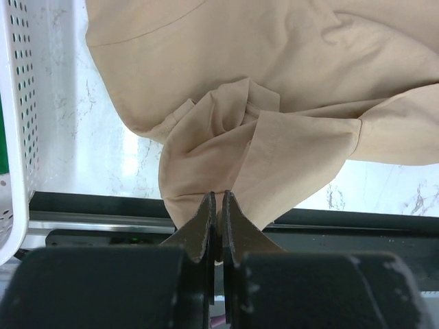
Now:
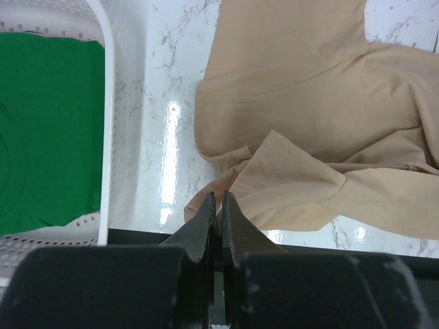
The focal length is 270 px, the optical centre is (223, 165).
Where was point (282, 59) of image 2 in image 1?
out of view
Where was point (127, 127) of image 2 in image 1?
[52, 44]
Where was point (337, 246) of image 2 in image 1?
[330, 207]
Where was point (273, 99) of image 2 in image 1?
[271, 12]
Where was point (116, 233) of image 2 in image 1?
[52, 197]
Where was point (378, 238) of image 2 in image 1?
[375, 197]
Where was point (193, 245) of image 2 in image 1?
on the gripper
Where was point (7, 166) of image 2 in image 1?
out of view
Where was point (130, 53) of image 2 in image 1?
out of view
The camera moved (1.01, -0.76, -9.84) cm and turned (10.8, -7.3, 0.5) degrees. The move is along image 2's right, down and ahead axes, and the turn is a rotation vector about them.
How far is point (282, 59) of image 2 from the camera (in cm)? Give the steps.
Match in image 1: out of view, so can't triangulate
Depth by eye: about 36.4 cm
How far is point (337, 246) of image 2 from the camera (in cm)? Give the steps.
Match in image 1: (330, 207)
Lens distortion: small
With the camera's turn undone = (330, 207) rotated by (-10.8, 7.3, -0.5) degrees = (380, 265)
Disparity in x = 380 - 337 = 43 px
Pixels from centre = 380 - 223 = 157 px
Depth = (focal length * move right - pixels from centre * move ahead) / disparity = (270 * 1.01 - 157 * (-9.84)) / 43 = (272.7 - (-1544.88)) / 43 = 1817.58 / 43 = 42.3 cm
